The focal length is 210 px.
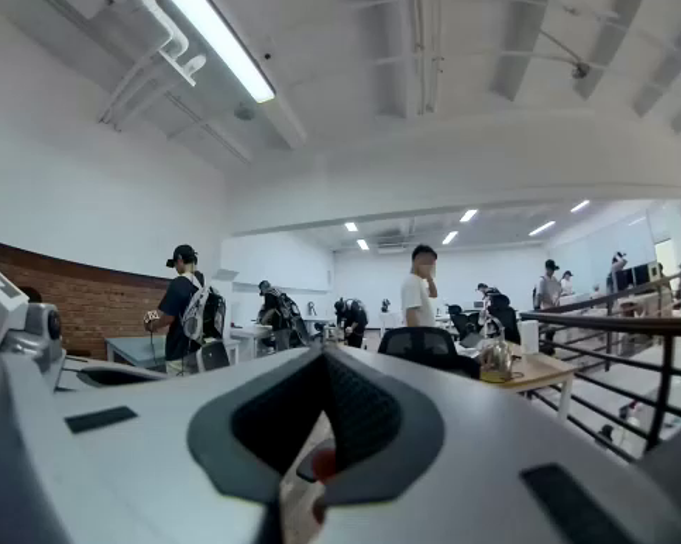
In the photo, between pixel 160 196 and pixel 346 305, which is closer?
pixel 160 196

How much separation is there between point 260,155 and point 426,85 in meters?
2.35

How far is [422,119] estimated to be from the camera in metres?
2.13

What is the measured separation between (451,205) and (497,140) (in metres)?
1.07

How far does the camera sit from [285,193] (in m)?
2.50

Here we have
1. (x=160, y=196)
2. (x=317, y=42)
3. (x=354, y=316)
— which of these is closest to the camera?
(x=317, y=42)

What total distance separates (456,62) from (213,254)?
3791 millimetres

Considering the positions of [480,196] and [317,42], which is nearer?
[317,42]

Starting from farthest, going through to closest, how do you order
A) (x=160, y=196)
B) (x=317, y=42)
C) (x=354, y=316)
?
(x=354, y=316) > (x=160, y=196) > (x=317, y=42)

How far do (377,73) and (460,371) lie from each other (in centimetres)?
259.9

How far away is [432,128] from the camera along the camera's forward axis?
2.10 m

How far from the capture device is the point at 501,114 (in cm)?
189.9

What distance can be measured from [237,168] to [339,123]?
5.346ft

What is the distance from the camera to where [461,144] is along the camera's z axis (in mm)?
2017

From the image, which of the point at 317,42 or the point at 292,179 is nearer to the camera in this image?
the point at 317,42

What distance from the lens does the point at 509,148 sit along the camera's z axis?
1879 mm

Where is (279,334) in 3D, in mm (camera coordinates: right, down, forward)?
(-927, 991, 3231)

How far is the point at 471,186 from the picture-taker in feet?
6.52

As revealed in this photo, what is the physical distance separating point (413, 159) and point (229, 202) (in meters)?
2.55

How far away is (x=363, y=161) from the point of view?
228.6cm

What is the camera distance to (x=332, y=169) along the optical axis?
7.780 ft

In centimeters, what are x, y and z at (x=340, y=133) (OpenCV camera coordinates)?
(2.2, -177.5, 238.5)

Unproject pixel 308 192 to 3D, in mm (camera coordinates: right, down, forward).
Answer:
(-388, -957, 2425)
